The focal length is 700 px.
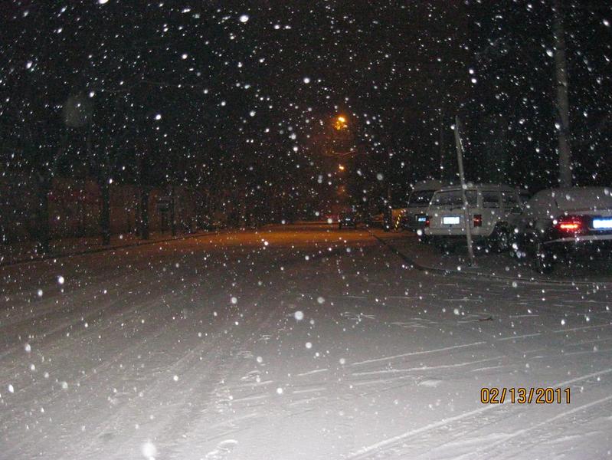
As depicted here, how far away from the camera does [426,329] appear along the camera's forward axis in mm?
9305

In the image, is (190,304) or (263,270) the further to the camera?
(263,270)

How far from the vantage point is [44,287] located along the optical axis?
52.3 feet

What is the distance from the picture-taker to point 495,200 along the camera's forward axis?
68.3 ft

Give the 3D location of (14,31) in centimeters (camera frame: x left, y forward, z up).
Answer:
(947, 2275, 647)

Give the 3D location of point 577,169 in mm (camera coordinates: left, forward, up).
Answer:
(-8880, 22828, 1964)

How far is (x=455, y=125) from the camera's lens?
16.9m

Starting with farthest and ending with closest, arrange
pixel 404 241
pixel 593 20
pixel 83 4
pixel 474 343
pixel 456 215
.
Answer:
1. pixel 404 241
2. pixel 83 4
3. pixel 456 215
4. pixel 593 20
5. pixel 474 343

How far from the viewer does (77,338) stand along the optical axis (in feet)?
29.8

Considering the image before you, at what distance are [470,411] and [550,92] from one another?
16176mm

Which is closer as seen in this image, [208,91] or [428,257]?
[428,257]

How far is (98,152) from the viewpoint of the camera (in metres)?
36.2

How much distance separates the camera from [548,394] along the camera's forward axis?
602 centimetres

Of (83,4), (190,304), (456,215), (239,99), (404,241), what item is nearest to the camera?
(190,304)

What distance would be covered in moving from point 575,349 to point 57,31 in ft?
73.2

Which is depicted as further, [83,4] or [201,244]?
[201,244]

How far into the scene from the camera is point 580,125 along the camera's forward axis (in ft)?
65.5

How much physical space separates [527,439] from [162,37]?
82.5 ft

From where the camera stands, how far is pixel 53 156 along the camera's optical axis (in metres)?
30.6

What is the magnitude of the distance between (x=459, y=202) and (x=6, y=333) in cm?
1468

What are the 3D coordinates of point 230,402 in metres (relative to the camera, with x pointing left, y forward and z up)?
(0.64, 5.92, -1.46)

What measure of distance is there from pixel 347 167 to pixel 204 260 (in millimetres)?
35659

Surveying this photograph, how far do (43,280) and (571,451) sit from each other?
51.0 ft
